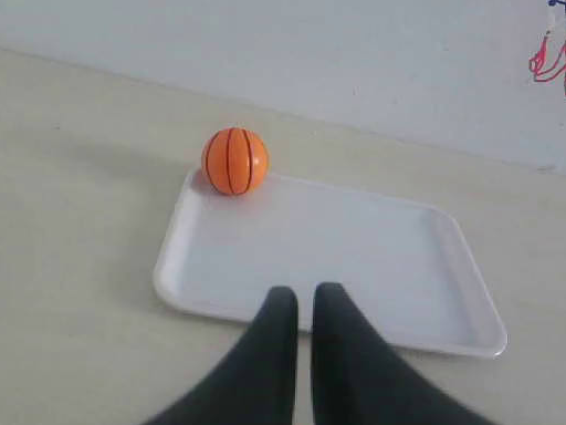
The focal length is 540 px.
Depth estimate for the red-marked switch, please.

I don't see the red-marked switch anywhere in the frame.

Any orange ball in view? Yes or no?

Yes.

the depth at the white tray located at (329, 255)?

I'd say 45.3 cm.

